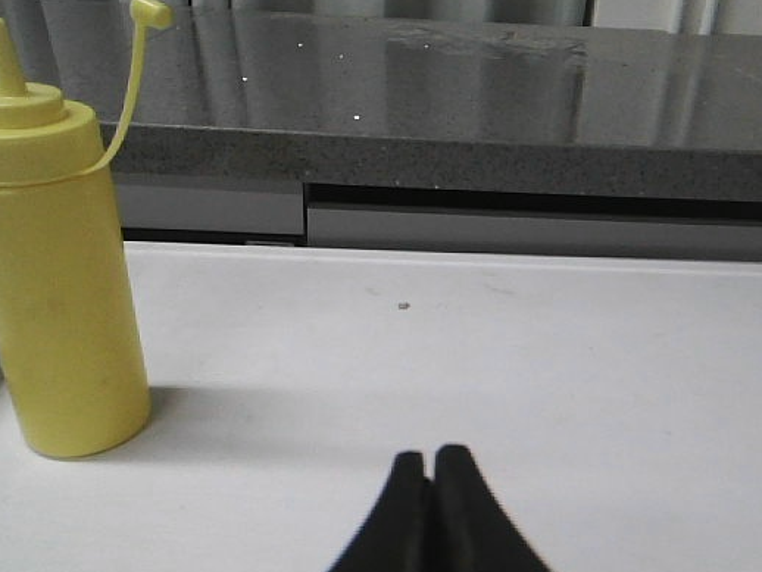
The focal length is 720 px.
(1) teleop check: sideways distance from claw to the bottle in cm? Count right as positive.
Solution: -16
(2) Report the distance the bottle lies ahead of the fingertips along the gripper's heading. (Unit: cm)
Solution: 19
